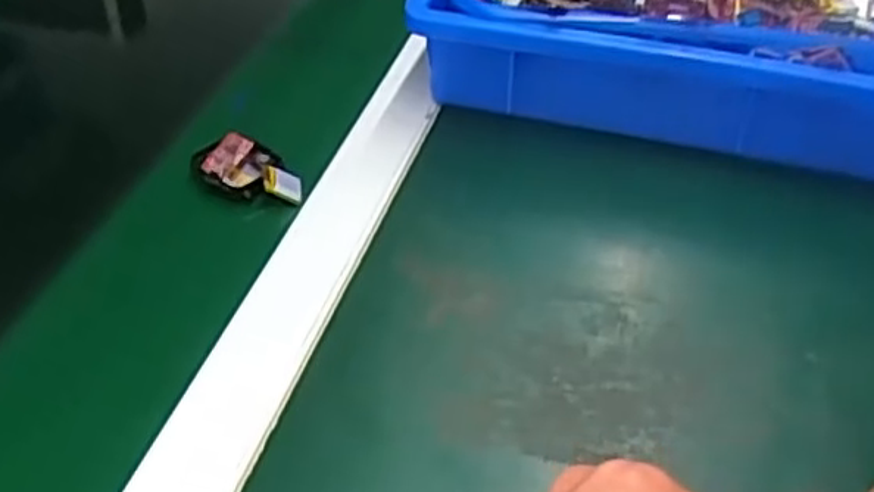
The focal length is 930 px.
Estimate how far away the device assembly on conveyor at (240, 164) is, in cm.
49.3
